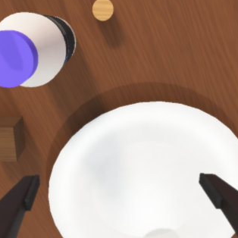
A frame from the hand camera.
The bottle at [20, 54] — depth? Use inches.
5.7 inches

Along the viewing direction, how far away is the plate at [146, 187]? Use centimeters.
35.8 centimeters

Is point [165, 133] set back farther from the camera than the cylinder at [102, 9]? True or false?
true

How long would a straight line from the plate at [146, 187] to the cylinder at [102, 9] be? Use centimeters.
21.8 centimeters

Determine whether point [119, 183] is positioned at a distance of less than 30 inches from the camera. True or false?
true

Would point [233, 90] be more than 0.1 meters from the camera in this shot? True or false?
true

